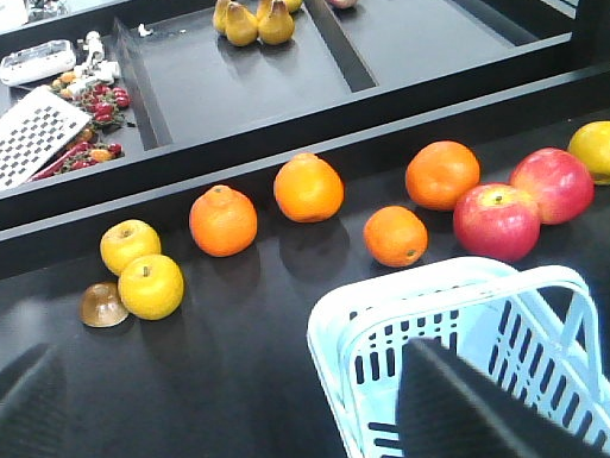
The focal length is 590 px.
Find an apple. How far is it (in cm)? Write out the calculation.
Location: (558, 180)
Opposite edges: (531, 154), (580, 213)
Size in the image = sqrt((580 - 531)^2 + (213 - 154)^2) = 77 px
Actual size: about 8.9 cm
Distance from the camera = focal length * actual size / size in the image = 590 * 8.9 / 77 = 68.2 cm
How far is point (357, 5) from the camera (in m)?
1.299
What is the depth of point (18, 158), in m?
1.049
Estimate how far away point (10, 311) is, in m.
0.801
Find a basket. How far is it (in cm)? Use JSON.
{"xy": [483, 328], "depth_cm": 56.7}
